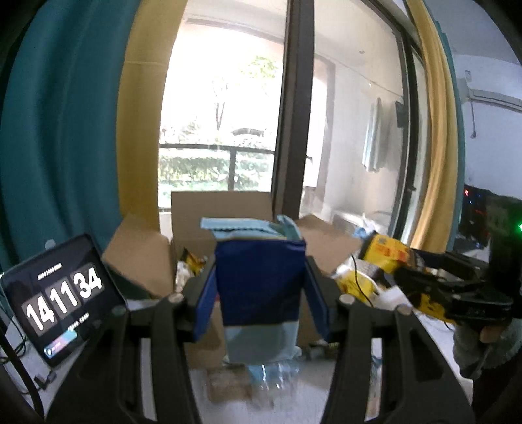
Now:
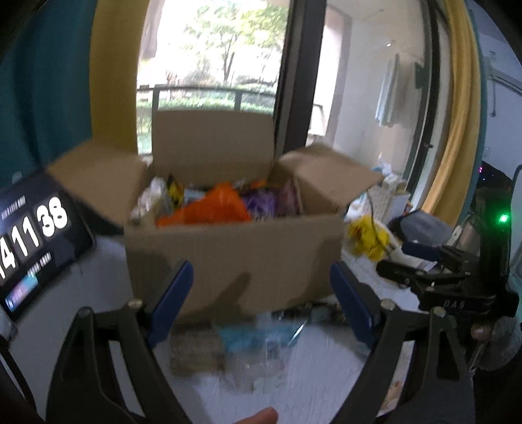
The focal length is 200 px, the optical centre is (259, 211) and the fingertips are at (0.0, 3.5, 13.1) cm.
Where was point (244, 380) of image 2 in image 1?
[266, 400]
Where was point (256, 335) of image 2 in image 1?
[273, 367]
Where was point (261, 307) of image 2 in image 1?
[273, 350]
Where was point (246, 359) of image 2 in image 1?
[267, 384]
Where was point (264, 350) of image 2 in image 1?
[279, 377]
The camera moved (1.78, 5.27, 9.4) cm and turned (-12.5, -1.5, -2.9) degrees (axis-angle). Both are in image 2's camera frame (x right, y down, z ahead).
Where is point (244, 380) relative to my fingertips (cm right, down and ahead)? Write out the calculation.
Match in image 1: (266, 400)
Lens distortion: too large to triangulate
Depth by eye ≈ 13.5 cm
Right of the camera ≈ -1.3 cm
Down from the camera ≈ 15.6 cm
From the fingertips = (right, down, depth) - fingertips = (-1.3, 15.6, 13.5) - (0.0, 3.5, 13.1) = (-1.3, 12.1, 0.4) cm
Between the fingers? no
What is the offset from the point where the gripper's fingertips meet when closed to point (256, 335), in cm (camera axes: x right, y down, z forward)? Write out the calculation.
Match in image 1: (273, 367)
Lens distortion: too large to triangulate
Depth by eye ≈ 14.7 cm
Right of the camera ≈ -0.2 cm
Down from the camera ≈ 10.5 cm
From the fingertips = (right, down, depth) - fingertips = (-0.2, 10.5, 14.7) - (0.0, 3.5, 13.1) = (-0.2, 7.0, 1.6) cm
Between the fingers? no
